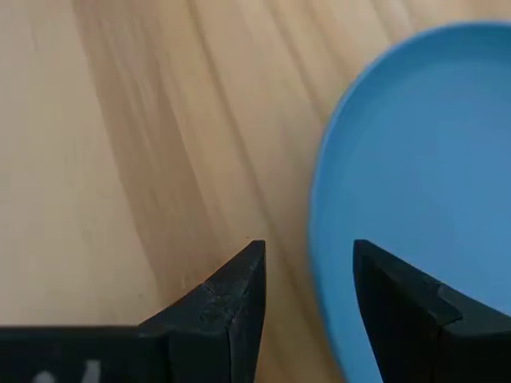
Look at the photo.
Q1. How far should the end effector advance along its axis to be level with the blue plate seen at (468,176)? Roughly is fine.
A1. 5 cm

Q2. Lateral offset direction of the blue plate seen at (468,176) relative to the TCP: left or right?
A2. right

